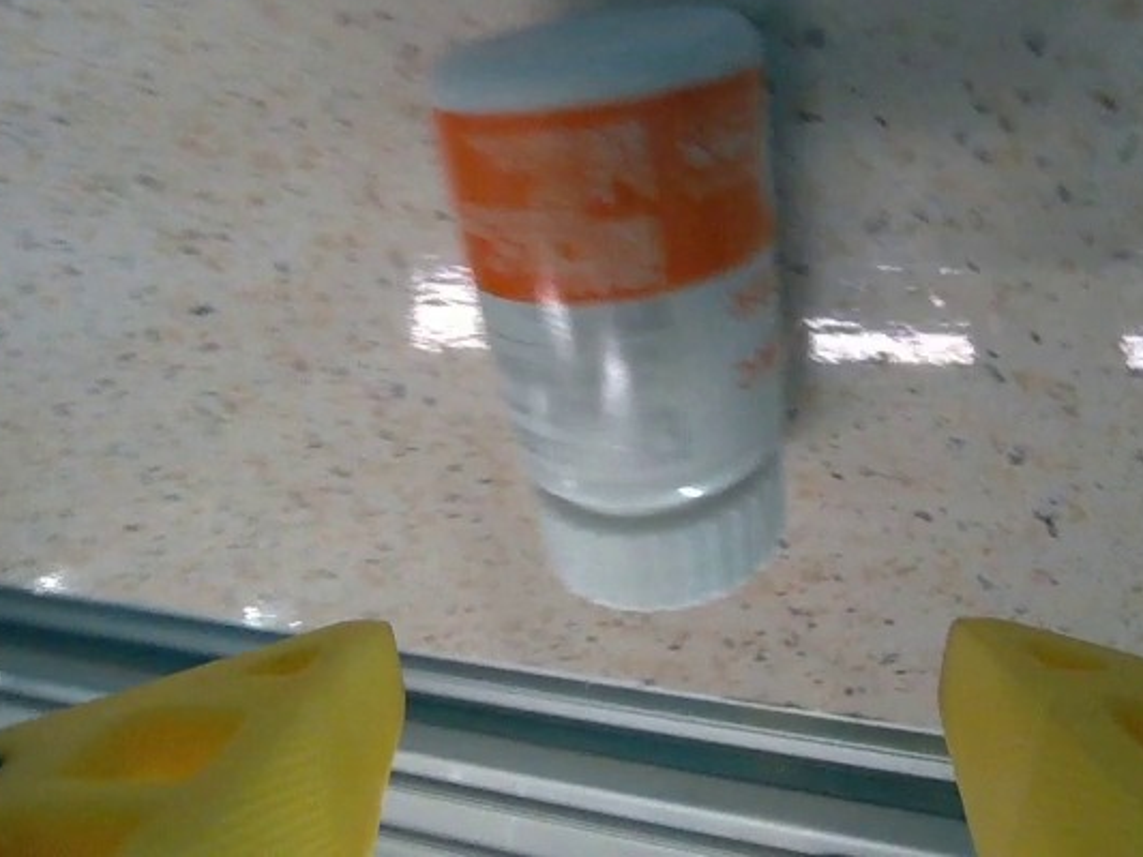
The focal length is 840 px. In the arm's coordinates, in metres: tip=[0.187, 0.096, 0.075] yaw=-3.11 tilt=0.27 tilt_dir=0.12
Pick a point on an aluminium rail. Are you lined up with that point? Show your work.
Aluminium rail: pixel (655, 740)
Where the gripper would land: (721, 511)
Error right in the picture ≈ -0.025 m
Error up in the picture ≈ -0.115 m
Picture right, in the arm's axes = (cos(yaw), sin(yaw)) = (cos(-3.11), sin(-3.11)) = (-1.000, -0.032)
Picture up, in the arm's axes = (-sin(yaw), cos(yaw)) = (0.032, -1.000)
Move = error right * picture right + error up * picture up = -0.025 * (-1.000, -0.032) + (-0.115) * (0.032, -1.000) = (0.021, 0.116) m
Target = tip + move = (0.187, 0.096) + (0.021, 0.116) = (0.208, 0.212) m
Distance to move = sqrt(0.021^2 + 0.116^2) = 0.118 m
Lined up (within 0.02 m)? 0.118 >= 0.02, so no
